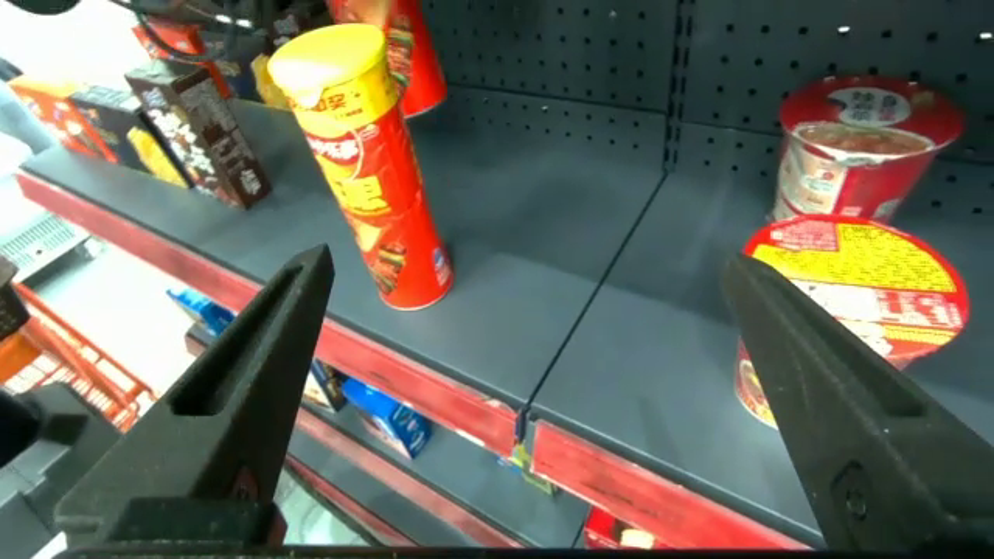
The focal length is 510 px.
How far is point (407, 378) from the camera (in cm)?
39.6
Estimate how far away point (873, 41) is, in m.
0.363
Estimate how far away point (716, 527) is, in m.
0.295
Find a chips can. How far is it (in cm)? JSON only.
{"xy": [330, 72], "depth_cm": 28.0}
